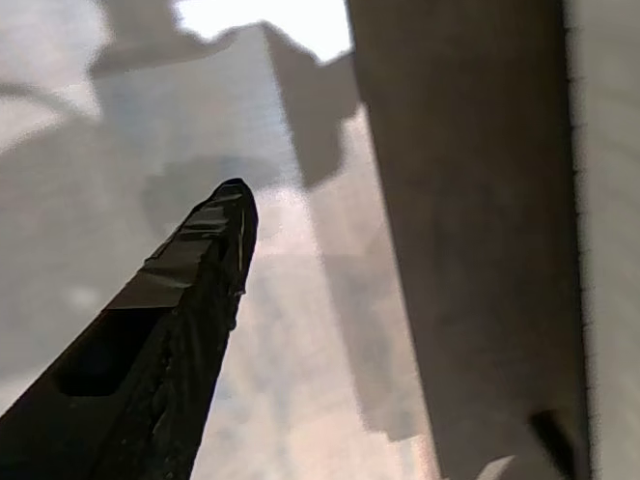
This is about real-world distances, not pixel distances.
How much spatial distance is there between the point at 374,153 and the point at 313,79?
0.182ft

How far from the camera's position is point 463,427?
1.545ft

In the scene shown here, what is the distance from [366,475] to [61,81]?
33.9 centimetres

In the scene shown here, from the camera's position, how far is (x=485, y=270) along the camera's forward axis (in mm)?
416

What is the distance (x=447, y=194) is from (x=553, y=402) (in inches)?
7.90

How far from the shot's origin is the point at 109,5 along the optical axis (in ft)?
1.132

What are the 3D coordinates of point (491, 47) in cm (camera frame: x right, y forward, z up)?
(10.0, 35.5, 11.3)

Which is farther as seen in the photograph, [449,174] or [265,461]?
[265,461]

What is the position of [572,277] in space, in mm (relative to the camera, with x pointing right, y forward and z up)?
(178, 418, -27)

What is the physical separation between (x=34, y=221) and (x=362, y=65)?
20.7cm

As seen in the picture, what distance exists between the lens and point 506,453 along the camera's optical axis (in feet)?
1.587

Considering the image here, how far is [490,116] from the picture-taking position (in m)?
0.372

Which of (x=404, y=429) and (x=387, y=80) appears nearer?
(x=387, y=80)

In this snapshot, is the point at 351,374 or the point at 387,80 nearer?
the point at 387,80

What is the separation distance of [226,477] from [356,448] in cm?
9.6

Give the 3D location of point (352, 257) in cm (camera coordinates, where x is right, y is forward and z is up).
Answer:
(2.2, 40.7, -1.1)

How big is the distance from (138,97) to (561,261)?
0.284 m

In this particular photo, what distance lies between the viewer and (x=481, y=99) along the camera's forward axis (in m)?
0.368

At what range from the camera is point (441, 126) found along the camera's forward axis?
374 millimetres

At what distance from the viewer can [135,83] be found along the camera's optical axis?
1.184ft

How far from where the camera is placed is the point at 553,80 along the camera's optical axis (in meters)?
0.363
